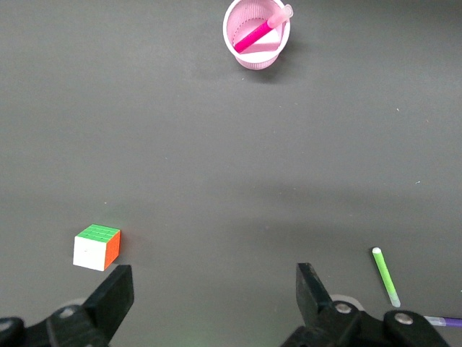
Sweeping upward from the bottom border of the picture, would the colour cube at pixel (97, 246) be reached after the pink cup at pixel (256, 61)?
No

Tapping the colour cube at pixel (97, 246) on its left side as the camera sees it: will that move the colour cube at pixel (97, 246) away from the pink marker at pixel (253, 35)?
No

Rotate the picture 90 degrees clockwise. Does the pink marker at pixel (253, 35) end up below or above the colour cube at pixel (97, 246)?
Below

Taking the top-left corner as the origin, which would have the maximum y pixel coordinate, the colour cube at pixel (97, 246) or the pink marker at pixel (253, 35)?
The colour cube

